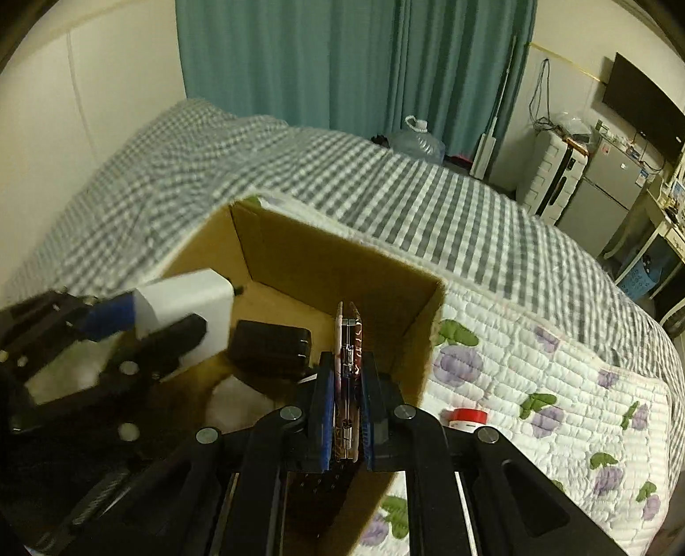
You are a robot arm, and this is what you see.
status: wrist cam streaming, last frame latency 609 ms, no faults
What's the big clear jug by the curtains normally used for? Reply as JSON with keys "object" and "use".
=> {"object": "water jug", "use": "storing and dispensing drinking water"}
From where this photo was taken, how far away is the open cardboard box near (298, 252)? Use cm.
=> 22 centimetres.
I'm trying to figure out if the small red-capped container near (466, 419) or the spot at (125, 315) is closer to the camera. Which?
=> The spot at (125, 315).
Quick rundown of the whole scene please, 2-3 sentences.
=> Black gripper arms are working over a cardboard box on a bed, with a thin shiny item in the near gripper and a white block-like item in the one on the left. The bed has checked bedding and a white quilt with purple and green floral patches. Behind it are teal curtains, a clear water jug, a white suitcase, a small fridge and a wall-mounted screen.
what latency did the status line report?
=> The reported frame latency is 609 ms.
Please report the distance between the lens and the point near (270, 345). Use cm.
=> 21 centimetres.
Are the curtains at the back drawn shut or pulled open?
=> drawn shut
